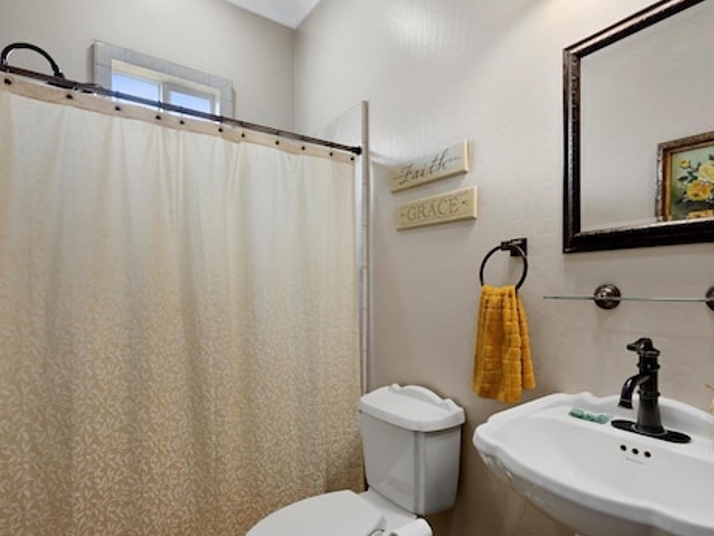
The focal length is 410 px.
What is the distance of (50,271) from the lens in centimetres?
139

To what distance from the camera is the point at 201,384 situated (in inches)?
62.5

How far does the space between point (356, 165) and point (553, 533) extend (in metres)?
1.70

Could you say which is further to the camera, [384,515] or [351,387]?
[351,387]

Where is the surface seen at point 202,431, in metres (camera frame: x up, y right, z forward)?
(-0.63, -0.59, 1.59)

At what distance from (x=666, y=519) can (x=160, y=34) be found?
2799 mm

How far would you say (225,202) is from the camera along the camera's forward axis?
1693 mm

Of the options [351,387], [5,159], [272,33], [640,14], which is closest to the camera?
[640,14]

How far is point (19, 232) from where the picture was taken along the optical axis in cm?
135

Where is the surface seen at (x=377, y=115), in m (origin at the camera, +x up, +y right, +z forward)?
(0.71, 0.10, 1.97)

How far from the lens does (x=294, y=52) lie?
8.90 feet

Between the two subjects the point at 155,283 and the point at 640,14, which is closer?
the point at 640,14

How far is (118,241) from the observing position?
1.49m

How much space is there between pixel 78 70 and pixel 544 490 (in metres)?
2.55

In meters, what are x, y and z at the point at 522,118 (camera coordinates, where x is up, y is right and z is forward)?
(0.48, 0.54, 1.32)

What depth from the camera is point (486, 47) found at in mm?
1448

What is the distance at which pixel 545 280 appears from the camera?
1.23 metres

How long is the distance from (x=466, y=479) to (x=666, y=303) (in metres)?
0.94

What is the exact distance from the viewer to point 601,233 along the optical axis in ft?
3.53

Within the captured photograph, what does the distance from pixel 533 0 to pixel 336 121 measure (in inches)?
46.2

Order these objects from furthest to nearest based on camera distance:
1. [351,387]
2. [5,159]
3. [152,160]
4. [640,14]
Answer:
[351,387], [152,160], [5,159], [640,14]

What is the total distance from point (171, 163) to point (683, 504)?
1.81m

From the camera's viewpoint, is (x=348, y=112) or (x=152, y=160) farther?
(x=348, y=112)
